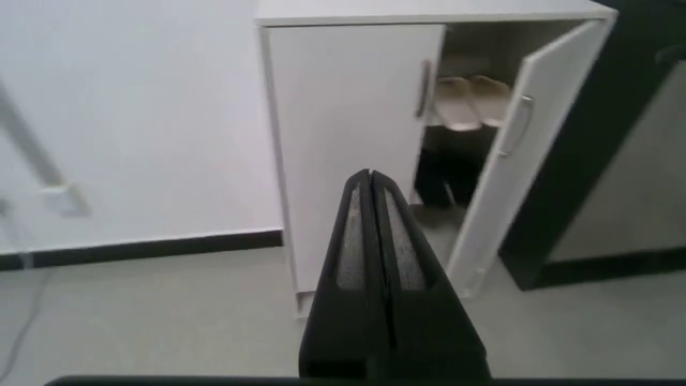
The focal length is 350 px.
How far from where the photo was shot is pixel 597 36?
49.1cm

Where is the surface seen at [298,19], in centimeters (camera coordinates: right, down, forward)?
(-5.0, -20.3, 40.7)

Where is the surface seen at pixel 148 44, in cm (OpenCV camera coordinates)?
(-35.9, -28.1, 65.3)

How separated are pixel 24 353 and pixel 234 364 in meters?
0.504

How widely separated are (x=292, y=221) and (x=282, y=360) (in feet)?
1.304

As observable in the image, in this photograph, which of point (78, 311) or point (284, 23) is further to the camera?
point (78, 311)

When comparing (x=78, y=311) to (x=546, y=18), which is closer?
(x=546, y=18)

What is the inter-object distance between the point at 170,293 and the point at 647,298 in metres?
1.322

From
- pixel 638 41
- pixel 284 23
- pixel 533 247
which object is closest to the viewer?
pixel 284 23

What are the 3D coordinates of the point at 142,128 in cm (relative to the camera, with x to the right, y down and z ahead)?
(-43.2, -14.6, 76.0)

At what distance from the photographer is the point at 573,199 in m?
0.741

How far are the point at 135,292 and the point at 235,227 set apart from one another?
311 millimetres

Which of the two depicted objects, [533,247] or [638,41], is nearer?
[638,41]

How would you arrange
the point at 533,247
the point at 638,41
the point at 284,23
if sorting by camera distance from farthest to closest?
1. the point at 533,247
2. the point at 638,41
3. the point at 284,23

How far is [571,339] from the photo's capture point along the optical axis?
89.2 centimetres

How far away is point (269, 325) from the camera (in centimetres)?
88.9

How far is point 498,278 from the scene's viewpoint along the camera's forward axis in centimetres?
100.4

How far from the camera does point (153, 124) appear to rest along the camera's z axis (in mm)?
760

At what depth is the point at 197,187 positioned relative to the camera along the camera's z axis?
0.887 metres

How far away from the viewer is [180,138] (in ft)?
2.593

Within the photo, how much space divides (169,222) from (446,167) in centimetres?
73.2

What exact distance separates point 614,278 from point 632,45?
0.718 m

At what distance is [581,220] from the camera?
0.772 metres
